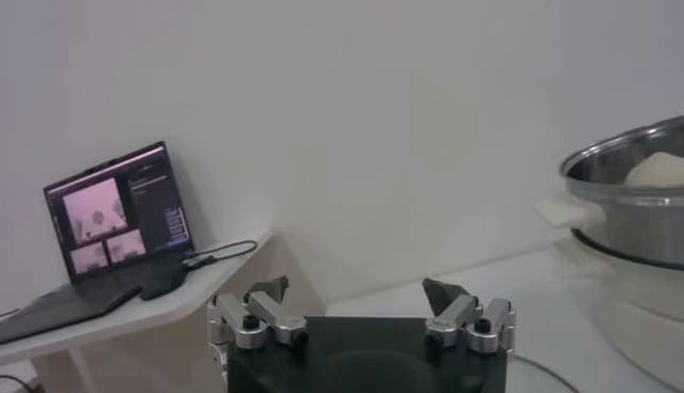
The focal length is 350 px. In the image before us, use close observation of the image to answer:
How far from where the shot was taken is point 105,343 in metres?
0.927

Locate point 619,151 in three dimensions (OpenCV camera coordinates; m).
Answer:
(0.361, -0.061, 0.455)

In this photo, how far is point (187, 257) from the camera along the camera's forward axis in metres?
0.709

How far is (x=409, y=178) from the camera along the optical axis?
726mm

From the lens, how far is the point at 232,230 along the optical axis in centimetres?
80.7

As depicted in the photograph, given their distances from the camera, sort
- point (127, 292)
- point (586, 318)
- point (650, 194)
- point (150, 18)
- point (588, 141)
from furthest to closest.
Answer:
point (150, 18) > point (588, 141) > point (127, 292) > point (586, 318) > point (650, 194)

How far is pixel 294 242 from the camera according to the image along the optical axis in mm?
791

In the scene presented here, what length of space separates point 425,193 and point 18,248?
103.2cm

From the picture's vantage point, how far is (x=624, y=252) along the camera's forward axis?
1.097 ft

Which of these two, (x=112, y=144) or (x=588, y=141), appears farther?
(x=112, y=144)

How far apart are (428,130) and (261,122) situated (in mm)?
347

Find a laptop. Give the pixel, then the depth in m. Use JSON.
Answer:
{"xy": [112, 214], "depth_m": 0.807}

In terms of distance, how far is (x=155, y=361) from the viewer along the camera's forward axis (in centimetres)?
91.4

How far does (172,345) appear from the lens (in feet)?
2.939

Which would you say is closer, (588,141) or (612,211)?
(612,211)

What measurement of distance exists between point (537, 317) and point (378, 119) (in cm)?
44.5

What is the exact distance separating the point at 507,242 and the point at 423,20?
1.544 feet

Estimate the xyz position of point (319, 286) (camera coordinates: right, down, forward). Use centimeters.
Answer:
(-5.6, 20.2, 80.4)
